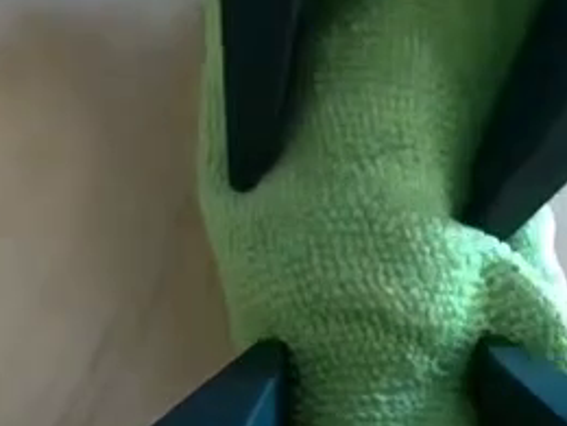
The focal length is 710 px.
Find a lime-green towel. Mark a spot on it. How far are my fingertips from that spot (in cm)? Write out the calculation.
Where the fingertips would meet: at (384, 370), depth ~ 10.9 cm
Lime-green towel: at (360, 278), depth ~ 9.7 cm
Ahead = object depth - fingertip depth = 9.7 - 10.9 = -1.2 cm
Right of the fingertips ~ -0.4 cm
Down from the fingertips ~ -1.5 cm
Distance = sqrt(ahead**2 + right**2 + down**2) = sqrt((-1.2)**2 + (-0.4)**2 + (-1.5)**2) = 2.0 cm
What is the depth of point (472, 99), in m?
0.108
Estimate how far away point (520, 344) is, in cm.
10.3
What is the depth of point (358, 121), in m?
0.104
